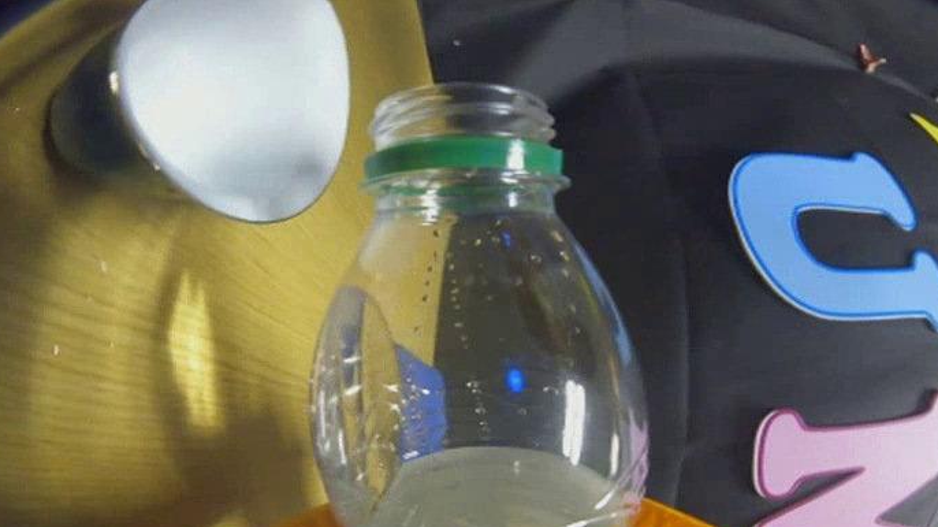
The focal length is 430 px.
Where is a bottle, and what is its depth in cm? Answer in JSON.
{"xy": [479, 400], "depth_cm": 7.1}
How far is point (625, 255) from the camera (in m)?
0.44
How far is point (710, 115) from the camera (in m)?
0.35
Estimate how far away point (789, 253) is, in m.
0.38
